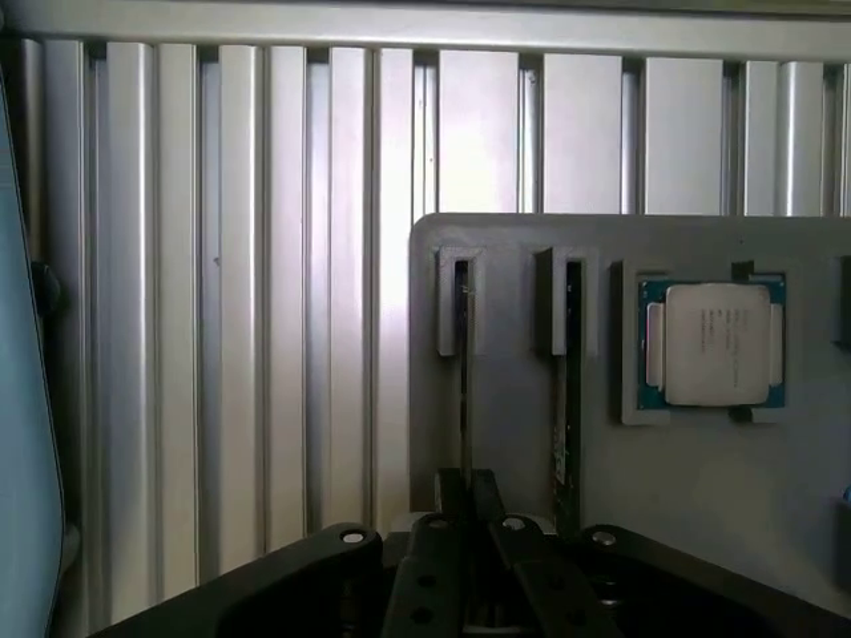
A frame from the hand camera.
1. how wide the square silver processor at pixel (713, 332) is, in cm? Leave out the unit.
4.7
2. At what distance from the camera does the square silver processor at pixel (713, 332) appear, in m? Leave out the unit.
0.176
